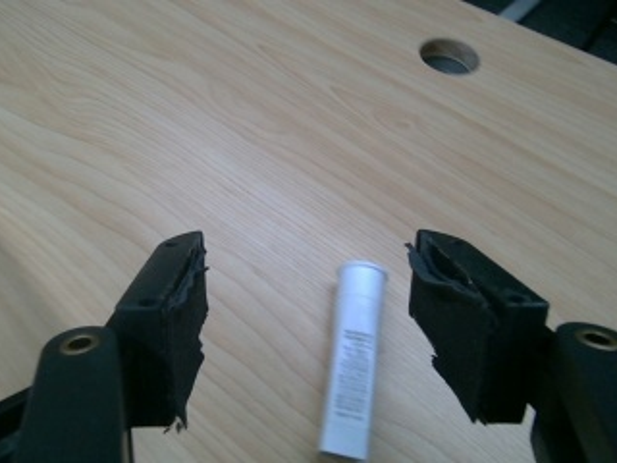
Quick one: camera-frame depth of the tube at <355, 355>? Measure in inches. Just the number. 7.5
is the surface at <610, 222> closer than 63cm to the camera Yes
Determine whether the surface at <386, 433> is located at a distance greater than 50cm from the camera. No
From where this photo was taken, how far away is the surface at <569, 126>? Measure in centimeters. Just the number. 32.5
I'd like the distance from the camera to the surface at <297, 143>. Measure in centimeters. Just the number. 28.8
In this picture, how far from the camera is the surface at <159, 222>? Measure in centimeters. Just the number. 24.3
